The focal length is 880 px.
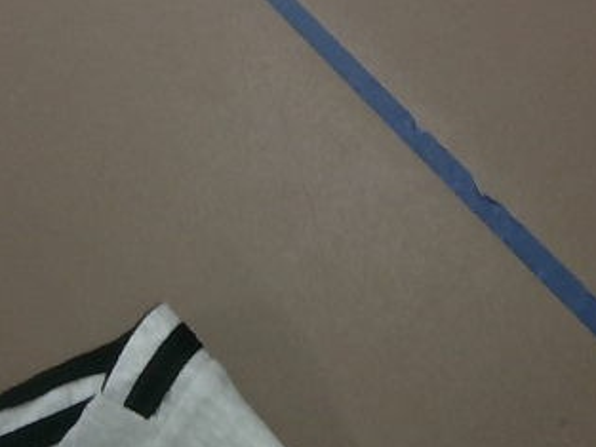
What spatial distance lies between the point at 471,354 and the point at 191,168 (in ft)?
0.470

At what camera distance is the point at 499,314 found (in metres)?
0.316

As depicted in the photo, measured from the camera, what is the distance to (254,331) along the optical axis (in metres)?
0.338

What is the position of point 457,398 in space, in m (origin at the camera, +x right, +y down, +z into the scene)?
(0.056, 0.061, 0.307)

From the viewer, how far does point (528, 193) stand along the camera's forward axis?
0.333 m

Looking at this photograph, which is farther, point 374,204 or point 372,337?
point 374,204

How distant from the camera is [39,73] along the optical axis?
1.383 ft

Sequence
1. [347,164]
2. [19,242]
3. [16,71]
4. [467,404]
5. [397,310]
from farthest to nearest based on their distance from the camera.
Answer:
[16,71]
[19,242]
[347,164]
[397,310]
[467,404]

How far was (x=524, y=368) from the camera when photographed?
1.002 ft

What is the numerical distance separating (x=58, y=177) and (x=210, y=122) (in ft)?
0.237

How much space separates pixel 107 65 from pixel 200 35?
0.047 m

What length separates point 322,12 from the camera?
0.394 metres

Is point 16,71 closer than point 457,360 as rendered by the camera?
No

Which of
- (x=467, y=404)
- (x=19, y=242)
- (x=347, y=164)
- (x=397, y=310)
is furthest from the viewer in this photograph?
(x=19, y=242)

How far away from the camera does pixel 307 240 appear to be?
1.143 feet

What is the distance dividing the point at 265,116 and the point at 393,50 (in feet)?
0.203

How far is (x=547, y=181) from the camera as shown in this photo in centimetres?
33.3

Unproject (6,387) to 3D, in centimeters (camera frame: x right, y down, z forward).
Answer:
(-11.6, 6.5, 35.5)

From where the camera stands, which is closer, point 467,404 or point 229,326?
point 467,404

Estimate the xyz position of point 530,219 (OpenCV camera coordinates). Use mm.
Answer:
(87, -1, 328)

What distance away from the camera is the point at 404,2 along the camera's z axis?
0.385 m

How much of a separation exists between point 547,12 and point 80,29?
0.218 metres

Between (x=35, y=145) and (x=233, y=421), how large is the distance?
16.9 cm
